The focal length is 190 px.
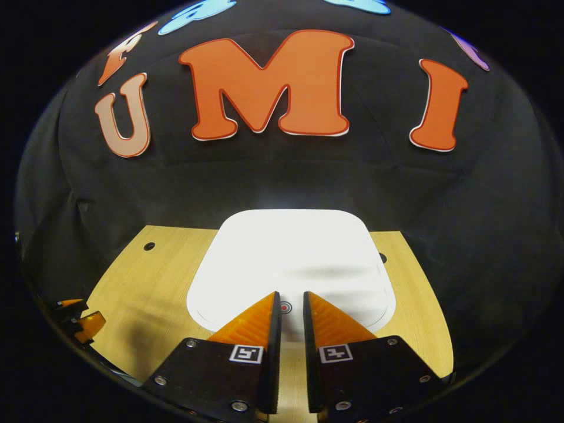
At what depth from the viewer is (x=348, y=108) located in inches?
11.68

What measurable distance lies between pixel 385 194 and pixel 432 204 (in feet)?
0.624

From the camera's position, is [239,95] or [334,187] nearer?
[239,95]

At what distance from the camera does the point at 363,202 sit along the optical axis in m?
0.480

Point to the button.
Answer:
[285,306]

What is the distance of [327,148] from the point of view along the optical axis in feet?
1.222

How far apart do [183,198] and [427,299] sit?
0.776m

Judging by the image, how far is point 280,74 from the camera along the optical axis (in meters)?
0.256

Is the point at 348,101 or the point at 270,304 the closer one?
the point at 270,304

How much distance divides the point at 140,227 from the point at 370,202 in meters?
0.898

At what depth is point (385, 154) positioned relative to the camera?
0.363 meters

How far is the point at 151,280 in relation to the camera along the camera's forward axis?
17.19 inches

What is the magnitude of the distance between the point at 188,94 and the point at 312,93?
259 millimetres

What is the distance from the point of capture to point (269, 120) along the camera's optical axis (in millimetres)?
331

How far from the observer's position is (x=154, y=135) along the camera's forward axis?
0.360 metres

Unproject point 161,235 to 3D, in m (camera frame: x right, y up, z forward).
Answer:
(-0.473, -0.104, 0.621)

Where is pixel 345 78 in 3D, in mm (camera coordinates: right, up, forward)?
(115, 283, 251)

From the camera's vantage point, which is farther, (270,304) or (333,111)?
(333,111)
